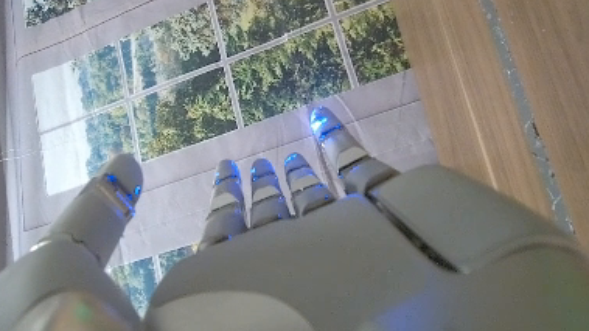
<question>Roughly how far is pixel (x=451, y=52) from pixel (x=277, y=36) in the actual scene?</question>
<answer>28.8 centimeters</answer>
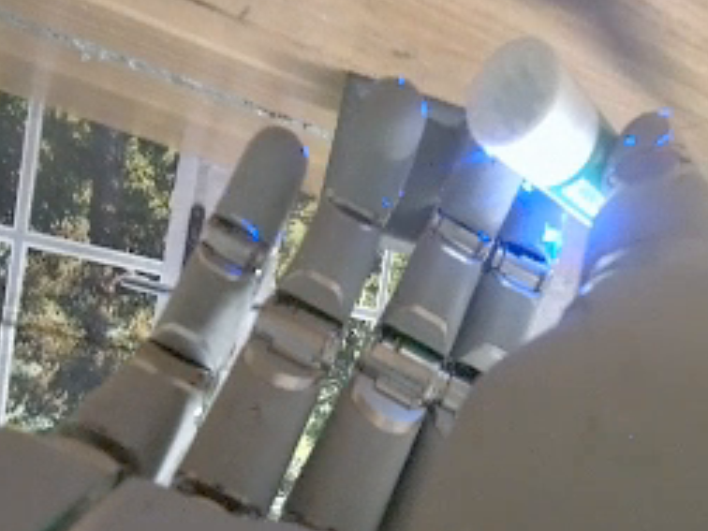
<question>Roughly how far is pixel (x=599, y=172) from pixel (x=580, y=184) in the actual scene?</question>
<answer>0.5 centimeters</answer>
